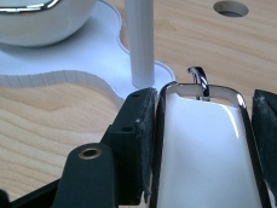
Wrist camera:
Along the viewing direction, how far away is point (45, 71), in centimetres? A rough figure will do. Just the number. 26
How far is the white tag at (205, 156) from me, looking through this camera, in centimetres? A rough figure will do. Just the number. 9
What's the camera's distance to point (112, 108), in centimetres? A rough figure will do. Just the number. 24
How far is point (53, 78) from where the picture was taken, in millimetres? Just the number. 263
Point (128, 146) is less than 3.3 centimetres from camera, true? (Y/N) N
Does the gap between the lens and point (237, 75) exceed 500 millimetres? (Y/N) N
